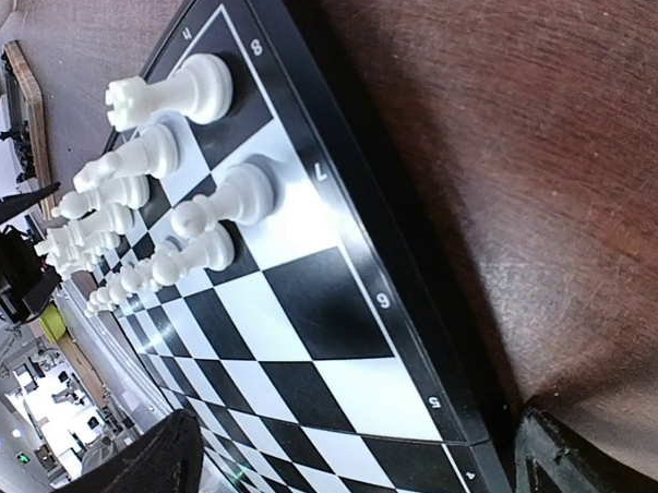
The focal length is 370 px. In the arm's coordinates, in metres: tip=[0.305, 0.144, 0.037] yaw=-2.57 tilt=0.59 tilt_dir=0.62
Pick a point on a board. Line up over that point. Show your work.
Board: pixel (295, 350)
Going straight down, the gripper lands at: (381, 404)
Gap right in the picture ≈ -0.033 m
Gap up in the picture ≈ 0.006 m
Picture right, in the arm's axes = (cos(yaw), sin(yaw)) = (cos(-2.57), sin(-2.57)) = (-0.841, -0.541)
Picture up, in the arm's axes = (-sin(yaw), cos(yaw)) = (0.541, -0.841)
Move = gap right × picture right + gap up × picture up = -0.033 × (-0.841, -0.541) + 0.006 × (0.541, -0.841) = (0.031, 0.013) m
New position = tip + move = (0.305, 0.144) + (0.031, 0.013) = (0.336, 0.157) m
Length of the move = √(0.031² + 0.013²) = 0.034 m
Lined up already (within 0.02 m)? 0.034 ≥ 0.02, so no
